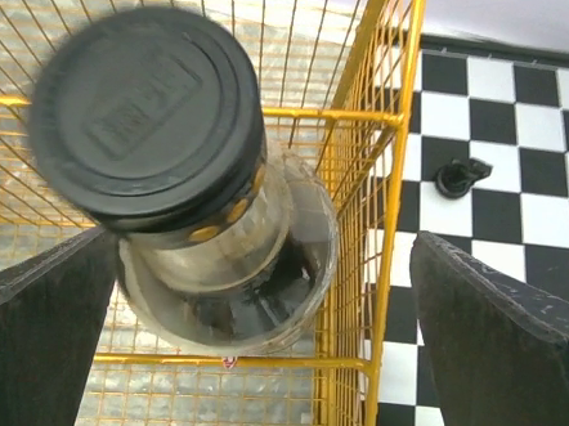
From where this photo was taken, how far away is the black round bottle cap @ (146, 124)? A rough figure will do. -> Around 7 centimeters.
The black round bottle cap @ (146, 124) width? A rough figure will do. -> Roughly 3 centimeters.
